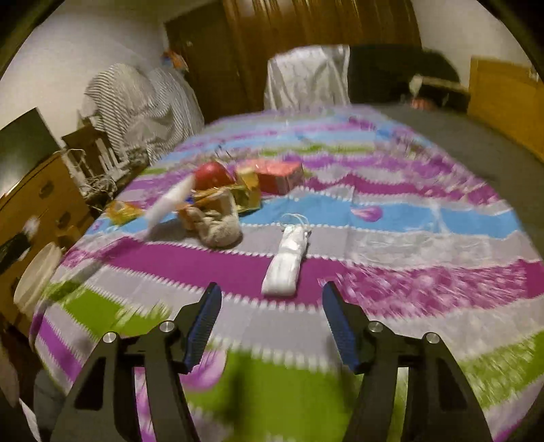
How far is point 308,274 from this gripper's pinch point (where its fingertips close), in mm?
80

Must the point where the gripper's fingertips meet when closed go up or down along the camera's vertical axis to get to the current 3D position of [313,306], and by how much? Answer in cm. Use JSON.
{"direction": "down", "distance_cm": 2.6}

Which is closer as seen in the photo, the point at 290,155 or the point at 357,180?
the point at 357,180

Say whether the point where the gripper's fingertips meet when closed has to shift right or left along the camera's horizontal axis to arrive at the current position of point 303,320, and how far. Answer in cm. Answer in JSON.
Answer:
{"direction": "right", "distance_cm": 2.5}

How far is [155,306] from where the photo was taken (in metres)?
0.193

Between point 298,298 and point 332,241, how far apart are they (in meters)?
0.084

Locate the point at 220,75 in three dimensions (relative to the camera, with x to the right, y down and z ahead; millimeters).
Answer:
(-622, -1924, 1979)

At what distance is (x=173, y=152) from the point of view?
2.422ft

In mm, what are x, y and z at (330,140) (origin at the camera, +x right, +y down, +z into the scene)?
(162, -255, 519)

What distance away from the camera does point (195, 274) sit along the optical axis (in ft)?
0.745

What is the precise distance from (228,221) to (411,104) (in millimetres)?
1521

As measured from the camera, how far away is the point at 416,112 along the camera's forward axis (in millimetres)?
806

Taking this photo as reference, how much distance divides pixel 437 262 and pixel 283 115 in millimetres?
952

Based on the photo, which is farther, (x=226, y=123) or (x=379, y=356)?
(x=226, y=123)

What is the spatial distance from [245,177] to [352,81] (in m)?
1.594

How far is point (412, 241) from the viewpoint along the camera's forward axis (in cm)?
21.1

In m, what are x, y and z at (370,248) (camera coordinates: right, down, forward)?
(0.111, 0.017, 0.217)

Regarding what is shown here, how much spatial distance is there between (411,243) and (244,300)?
0.651 ft

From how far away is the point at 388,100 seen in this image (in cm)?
114.6

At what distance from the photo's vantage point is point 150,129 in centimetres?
117.9

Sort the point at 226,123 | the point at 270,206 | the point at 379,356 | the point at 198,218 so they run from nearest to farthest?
the point at 379,356 < the point at 198,218 < the point at 270,206 < the point at 226,123

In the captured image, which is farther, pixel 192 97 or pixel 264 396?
pixel 192 97

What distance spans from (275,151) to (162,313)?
1.480 ft

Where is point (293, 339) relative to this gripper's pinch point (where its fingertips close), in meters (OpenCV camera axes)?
(0.016, 0.047, 0.020)

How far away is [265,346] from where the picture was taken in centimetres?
14.8

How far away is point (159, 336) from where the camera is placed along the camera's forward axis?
0.216 feet

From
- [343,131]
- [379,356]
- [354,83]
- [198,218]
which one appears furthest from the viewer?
[354,83]
